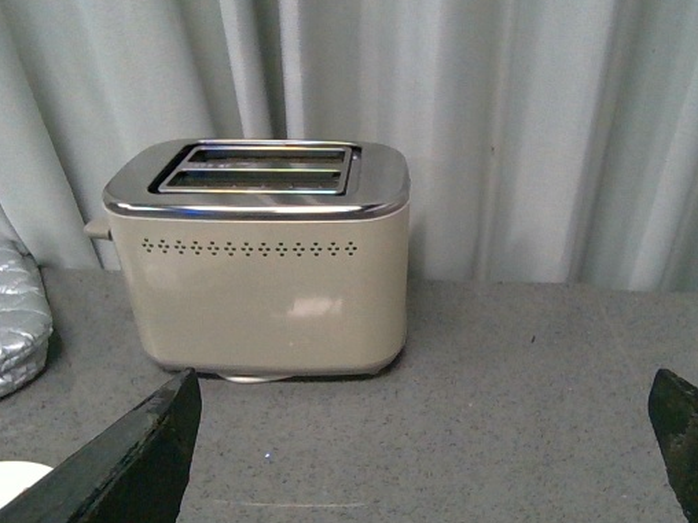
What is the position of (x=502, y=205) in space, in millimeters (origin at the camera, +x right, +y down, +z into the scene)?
(184, -68, 651)

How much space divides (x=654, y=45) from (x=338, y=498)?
52.6 cm

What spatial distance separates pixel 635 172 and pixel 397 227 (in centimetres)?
33.9

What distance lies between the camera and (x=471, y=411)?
47.0cm

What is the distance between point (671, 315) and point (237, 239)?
473mm

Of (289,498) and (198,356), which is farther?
(198,356)

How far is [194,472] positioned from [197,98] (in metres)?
0.37

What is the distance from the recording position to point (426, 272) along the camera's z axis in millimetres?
668

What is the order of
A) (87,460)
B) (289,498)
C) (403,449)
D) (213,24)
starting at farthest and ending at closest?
(213,24)
(403,449)
(289,498)
(87,460)

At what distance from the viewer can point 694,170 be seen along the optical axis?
56.0 centimetres

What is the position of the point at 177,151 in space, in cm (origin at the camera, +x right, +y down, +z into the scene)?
(-15.8, -10.2, 51.3)

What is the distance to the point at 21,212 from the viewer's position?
0.65m

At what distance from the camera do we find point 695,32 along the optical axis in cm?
50.4

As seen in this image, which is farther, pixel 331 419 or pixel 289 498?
pixel 331 419

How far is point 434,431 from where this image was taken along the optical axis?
0.45 metres

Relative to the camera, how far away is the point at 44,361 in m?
0.53

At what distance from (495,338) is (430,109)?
0.25m

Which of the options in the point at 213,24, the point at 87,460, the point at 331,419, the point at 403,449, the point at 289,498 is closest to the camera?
the point at 87,460

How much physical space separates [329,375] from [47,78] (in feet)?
1.48

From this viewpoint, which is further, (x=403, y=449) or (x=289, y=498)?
(x=403, y=449)

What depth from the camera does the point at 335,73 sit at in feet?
1.95

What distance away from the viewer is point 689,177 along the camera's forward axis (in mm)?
564

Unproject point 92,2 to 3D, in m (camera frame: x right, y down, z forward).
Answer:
(-0.242, -0.246, 0.522)
